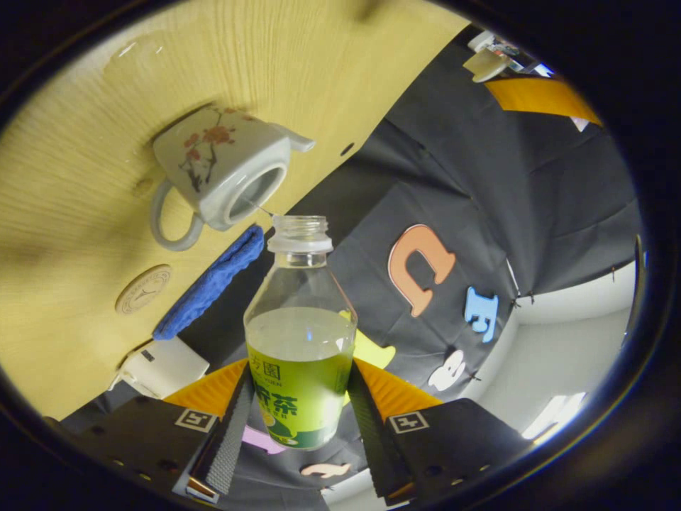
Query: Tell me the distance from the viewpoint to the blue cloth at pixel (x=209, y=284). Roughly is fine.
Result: 46 cm
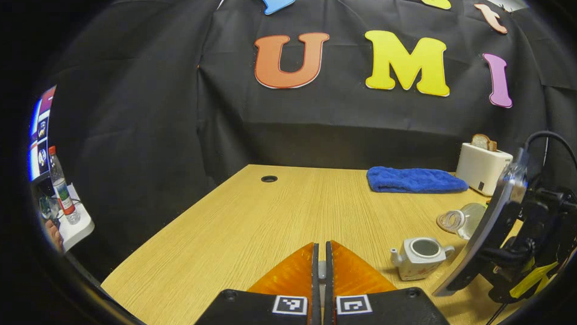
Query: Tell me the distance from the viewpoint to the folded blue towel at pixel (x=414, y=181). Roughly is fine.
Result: 46 cm
